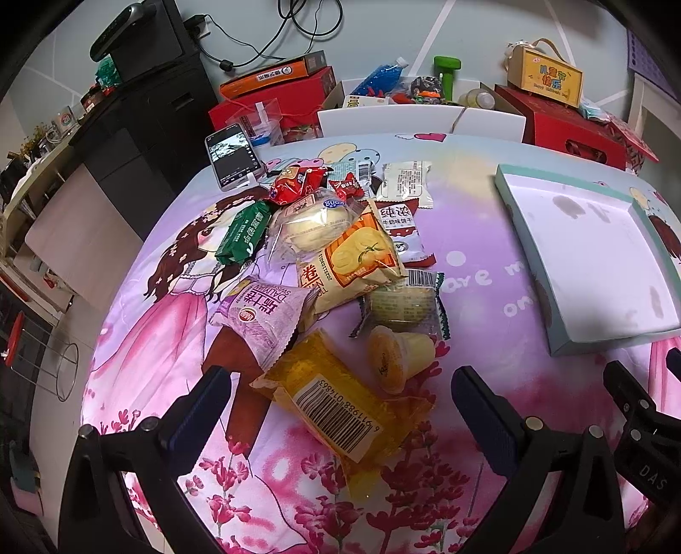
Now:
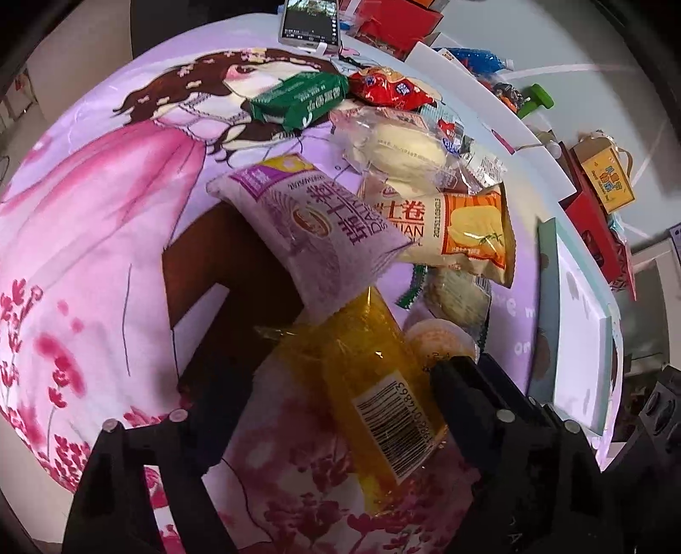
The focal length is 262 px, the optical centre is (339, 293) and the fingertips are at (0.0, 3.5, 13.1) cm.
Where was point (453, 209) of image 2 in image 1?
[331, 254]
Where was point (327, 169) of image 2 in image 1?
[275, 272]
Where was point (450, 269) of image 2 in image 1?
[373, 290]
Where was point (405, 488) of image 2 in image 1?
[413, 480]
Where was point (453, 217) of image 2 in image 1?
[333, 259]
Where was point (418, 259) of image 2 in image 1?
[339, 299]
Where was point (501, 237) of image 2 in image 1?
[376, 245]
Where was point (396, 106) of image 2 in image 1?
[305, 193]
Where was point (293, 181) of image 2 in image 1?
[238, 298]
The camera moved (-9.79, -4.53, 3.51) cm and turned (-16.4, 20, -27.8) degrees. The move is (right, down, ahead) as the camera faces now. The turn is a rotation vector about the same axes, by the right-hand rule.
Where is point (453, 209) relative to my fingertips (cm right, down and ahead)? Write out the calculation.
In image 1: (331, 254)
Lens distortion: significant, but it mostly cancels in the depth
Corrected for the turn = (331, 254) rotated by (16.4, -20, 27.8) degrees = (276, 145)
Disparity in x = 276 − 453 = -177 px
Pixels from centre = 276 − 339 = -63 px
Depth = (focal length × move right − pixels from centre × move ahead) ÷ disparity = (262 × (-9.79) − (-63) × 3.51) ÷ (-177) = (-2564.98 − (-221.13)) ÷ (-177) = -2343.85 ÷ (-177) = 13.2 cm
Right of the camera ≈ 6.4 cm
Down from the camera ≈ -4.7 cm
From the fingertips = (right, down, depth) − fingertips = (6.4, -4.7, 13.2) − (0.0, 3.5, 13.1) = (6.4, -8.2, 0.1) cm
Between the fingers? no
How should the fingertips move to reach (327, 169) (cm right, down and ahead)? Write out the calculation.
In image 1: (275, 272)
Lens distortion: small
Corrected for the turn = (275, 272) rotated by (16.4, -20, 27.8) degrees = (200, 123)
Disparity in x = 200 − 327 = -127 px
Pixels from centre = 200 − 339 = -139 px
Depth = (focal length × move right − pixels from centre × move ahead) ÷ disparity = (262 × (-9.79) − (-139) × 3.51) ÷ (-127) = (-2564.98 − (-487.89)) ÷ (-127) = -2077.09 ÷ (-127) = 16.4 cm
Right of the camera ≈ -0.8 cm
Down from the camera ≈ -8.5 cm
From the fingertips = (right, down, depth) − fingertips = (-0.8, -8.5, 16.4) − (0.0, 3.5, 13.1) = (-0.8, -12.0, 3.3) cm
Between the fingers? no
